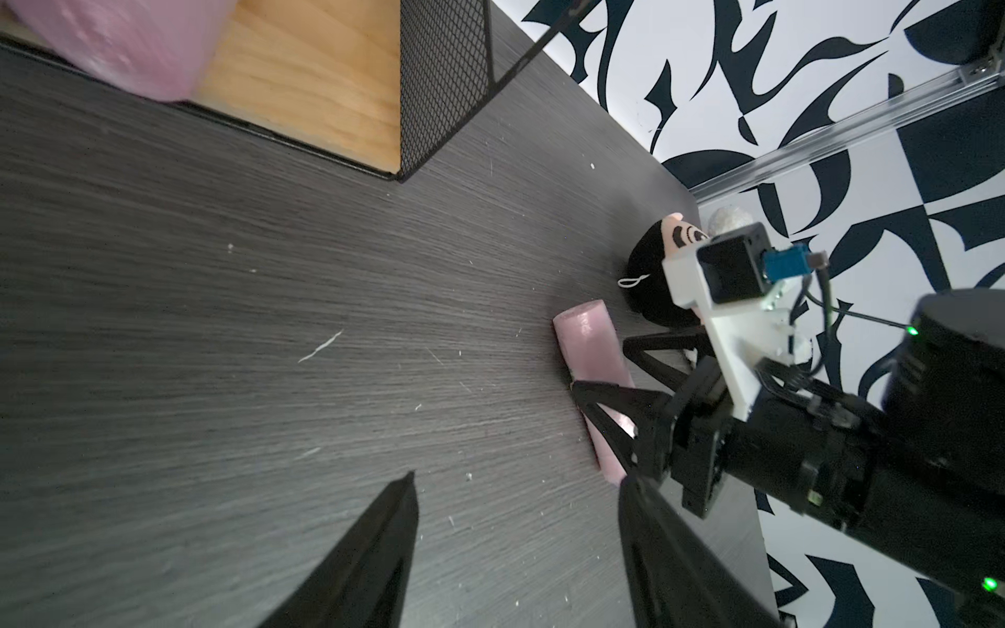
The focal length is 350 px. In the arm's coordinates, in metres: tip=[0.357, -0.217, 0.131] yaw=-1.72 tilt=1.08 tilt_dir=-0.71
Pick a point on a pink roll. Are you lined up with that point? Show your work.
Pink roll: at (584, 328)
Spot straight below the gripper: (348, 479)
Error right in the picture ≈ 0.146 m
Error up in the picture ≈ 0.094 m
Picture right, in the arm's axes = (cos(yaw), sin(yaw)) = (cos(-1.72), sin(-1.72)) = (-0.149, -0.989)
Picture up, in the arm's axes = (-sin(yaw), cos(yaw)) = (0.989, -0.149)
Move = error right × picture right + error up × picture up = 0.146 × (-0.149, -0.989) + 0.094 × (0.989, -0.149) = (0.071, -0.158) m
Target = tip + move = (0.357, -0.217) + (0.071, -0.158) = (0.428, -0.375) m
Distance to move = √(0.071² + (-0.158)²) = 0.173 m
Lined up (within 0.02 m)? 0.173 ≥ 0.02, so no
